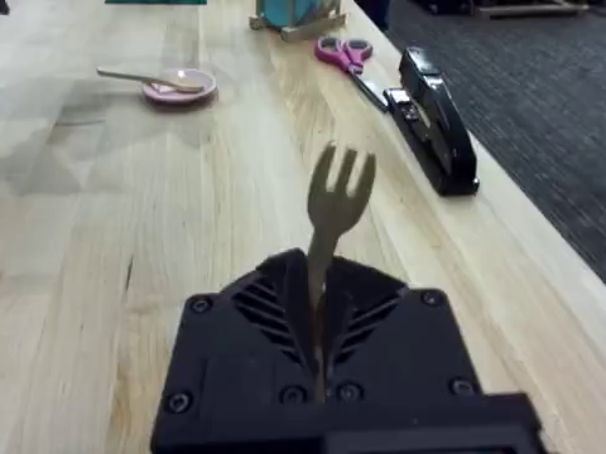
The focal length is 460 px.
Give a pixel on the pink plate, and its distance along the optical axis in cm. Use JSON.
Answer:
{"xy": [178, 97], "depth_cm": 48.7}

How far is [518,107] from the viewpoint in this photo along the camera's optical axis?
7.664 feet

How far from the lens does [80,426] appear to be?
23.1 cm

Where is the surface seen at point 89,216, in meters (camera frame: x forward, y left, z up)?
(0.350, 0.160, 0.008)

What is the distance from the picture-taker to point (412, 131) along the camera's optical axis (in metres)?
0.442

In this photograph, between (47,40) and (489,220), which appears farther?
(47,40)

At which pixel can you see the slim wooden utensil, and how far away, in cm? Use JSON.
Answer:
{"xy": [138, 77], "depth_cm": 49.8}

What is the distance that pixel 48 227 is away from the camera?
0.340 m

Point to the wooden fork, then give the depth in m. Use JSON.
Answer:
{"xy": [337, 201], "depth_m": 0.192}

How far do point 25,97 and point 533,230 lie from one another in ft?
1.669

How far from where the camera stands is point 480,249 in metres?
0.336

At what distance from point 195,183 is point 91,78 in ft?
0.817

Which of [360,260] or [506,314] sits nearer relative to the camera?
[506,314]

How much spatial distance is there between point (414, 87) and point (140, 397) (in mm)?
354

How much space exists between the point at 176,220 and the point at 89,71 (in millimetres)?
307

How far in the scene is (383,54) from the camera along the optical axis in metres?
0.612

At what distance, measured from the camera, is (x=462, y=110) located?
2.301 metres

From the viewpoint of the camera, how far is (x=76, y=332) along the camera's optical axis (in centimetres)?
27.3

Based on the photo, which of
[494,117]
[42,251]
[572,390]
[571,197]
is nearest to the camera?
[572,390]

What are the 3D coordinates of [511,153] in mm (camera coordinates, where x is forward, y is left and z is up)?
(2014, -922, 327)
